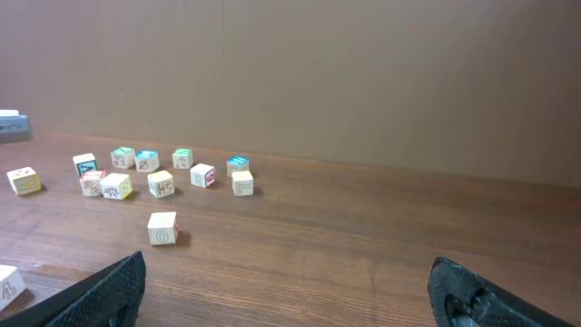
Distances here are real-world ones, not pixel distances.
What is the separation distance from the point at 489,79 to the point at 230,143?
0.521 metres

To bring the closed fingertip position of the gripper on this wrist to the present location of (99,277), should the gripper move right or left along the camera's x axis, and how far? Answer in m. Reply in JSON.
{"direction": "left", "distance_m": 0.048}

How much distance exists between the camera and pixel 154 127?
0.666 m

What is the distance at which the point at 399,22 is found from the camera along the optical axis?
510mm

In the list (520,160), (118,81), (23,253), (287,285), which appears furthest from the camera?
(118,81)

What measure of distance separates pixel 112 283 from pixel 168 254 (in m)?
0.306

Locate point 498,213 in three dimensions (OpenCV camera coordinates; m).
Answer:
(0.346, 0.084, 0.477)

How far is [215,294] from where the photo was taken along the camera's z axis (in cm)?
30.7

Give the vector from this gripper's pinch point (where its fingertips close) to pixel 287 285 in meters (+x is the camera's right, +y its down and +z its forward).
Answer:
(0.000, 0.100, 0.228)

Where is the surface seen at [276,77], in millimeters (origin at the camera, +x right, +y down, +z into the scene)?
(-22, -168, 581)

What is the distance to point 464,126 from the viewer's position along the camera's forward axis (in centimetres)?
56.7

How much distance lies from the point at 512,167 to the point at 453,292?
64.7 centimetres

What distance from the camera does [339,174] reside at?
57.6cm

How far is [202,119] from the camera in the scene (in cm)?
64.2

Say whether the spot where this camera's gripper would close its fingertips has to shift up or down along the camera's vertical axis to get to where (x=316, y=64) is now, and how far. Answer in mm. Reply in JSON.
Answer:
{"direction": "up", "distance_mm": 222}

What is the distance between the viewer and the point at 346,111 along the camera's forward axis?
0.589m

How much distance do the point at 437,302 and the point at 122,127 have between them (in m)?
0.739

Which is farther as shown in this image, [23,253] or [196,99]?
[196,99]

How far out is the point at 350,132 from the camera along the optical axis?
0.606 m

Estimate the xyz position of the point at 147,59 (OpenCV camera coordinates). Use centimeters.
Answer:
(-28.9, -21.2, 60.2)

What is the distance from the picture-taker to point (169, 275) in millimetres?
327

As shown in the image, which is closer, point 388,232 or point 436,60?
point 388,232

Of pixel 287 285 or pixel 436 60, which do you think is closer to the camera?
pixel 287 285

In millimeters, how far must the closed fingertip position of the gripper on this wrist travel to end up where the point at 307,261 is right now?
279

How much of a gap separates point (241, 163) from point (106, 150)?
318 millimetres

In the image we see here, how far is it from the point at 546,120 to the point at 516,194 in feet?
0.486

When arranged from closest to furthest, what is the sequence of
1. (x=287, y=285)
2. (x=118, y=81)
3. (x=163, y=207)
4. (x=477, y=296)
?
(x=477, y=296)
(x=287, y=285)
(x=163, y=207)
(x=118, y=81)
